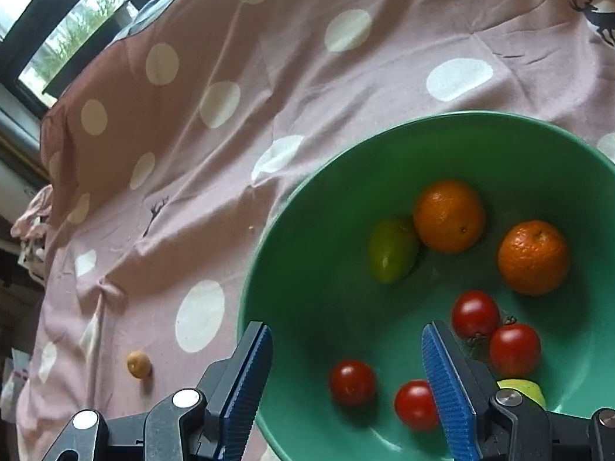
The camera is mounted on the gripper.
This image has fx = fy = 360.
<question>Sliding the green bowl at pixel column 603, row 327 straight sideways out of the frame, which way is the longer trip, right or left?</question>
<answer>left</answer>
<question>Which is nearer to bumping into the top border of the picture: the green fruit at pixel column 392, row 245 or the red tomato at pixel column 415, row 403?</question>
<answer>the green fruit</answer>
